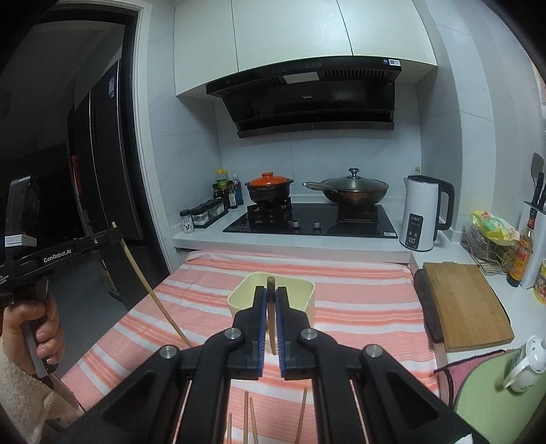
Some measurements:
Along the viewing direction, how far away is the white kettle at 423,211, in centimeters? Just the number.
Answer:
53.7
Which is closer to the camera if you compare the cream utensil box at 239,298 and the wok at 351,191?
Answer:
cream utensil box
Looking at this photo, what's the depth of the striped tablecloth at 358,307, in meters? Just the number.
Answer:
0.495
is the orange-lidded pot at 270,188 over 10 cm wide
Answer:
Yes
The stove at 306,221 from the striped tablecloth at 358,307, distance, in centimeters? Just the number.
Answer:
51.6
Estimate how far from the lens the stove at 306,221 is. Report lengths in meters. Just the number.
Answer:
0.941
